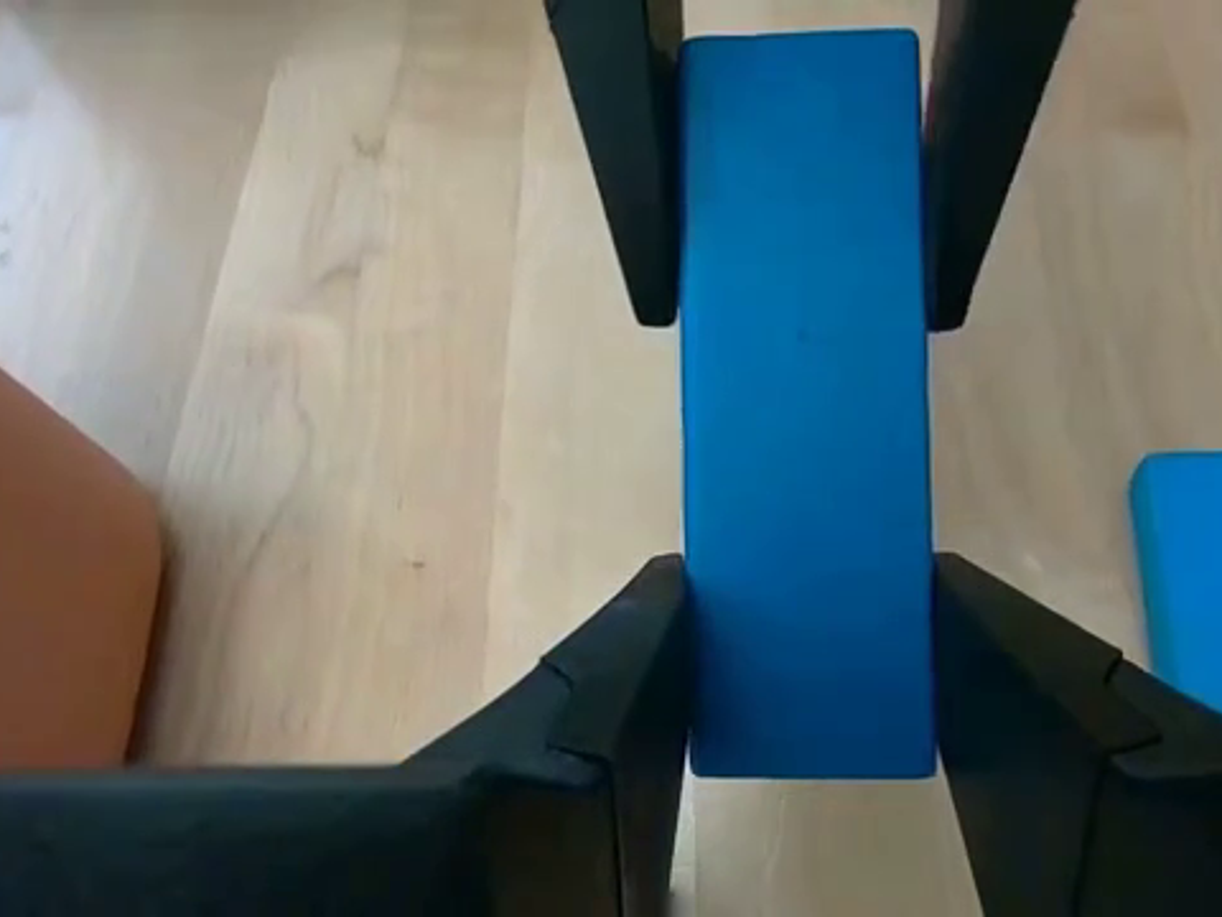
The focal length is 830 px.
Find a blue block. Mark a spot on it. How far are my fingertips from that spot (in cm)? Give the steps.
Where the fingertips would meet: pixel (798, 611), depth ≈ 11.0 cm
Blue block: pixel (803, 250), depth ≈ 9.6 cm
Forward = object depth − fingertip depth = 9.6 − 11.0 = -1.4 cm
Right of the fingertips ≈ -0.1 cm
Down from the fingertips ≈ -4.4 cm
Total distance = √(forward² + right² + down²) = √((-1.4)² + (-0.1)² + (-4.4)²) = 4.6 cm
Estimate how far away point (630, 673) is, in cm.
7.3
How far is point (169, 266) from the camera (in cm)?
25.2
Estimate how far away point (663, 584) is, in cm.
9.6
